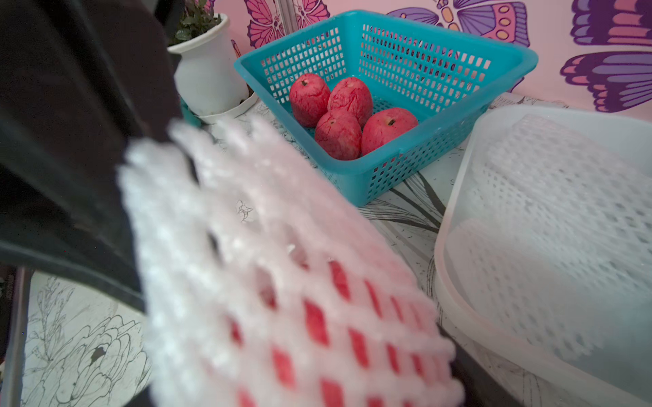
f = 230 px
how far sideways is the teal basket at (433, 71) from the tool tip

0.163m to the right

whats the distance gripper tips -> the red apple at (395, 120)

0.238m

Along the gripper's pointing direction, how far is the fingertip plane from the teal basket?

0.319m

